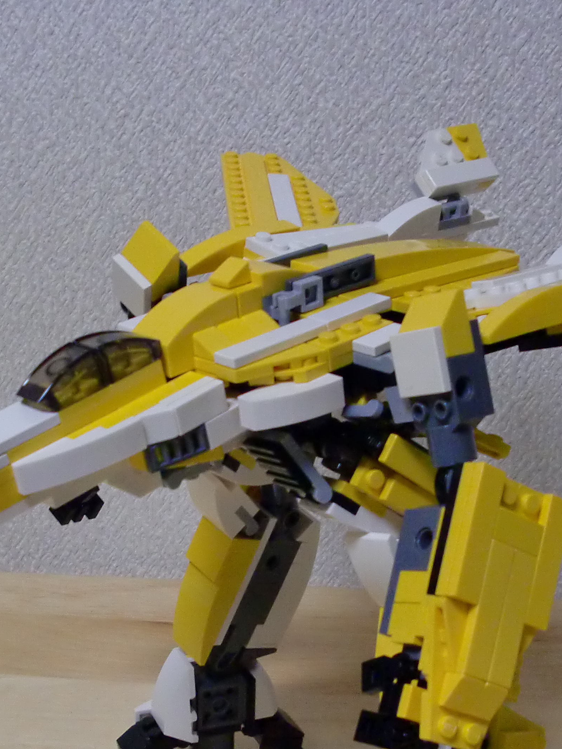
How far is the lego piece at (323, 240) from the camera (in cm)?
44.6
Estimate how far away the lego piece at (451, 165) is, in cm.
50.0
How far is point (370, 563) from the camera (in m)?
0.408
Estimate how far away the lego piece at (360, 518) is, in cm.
40.3
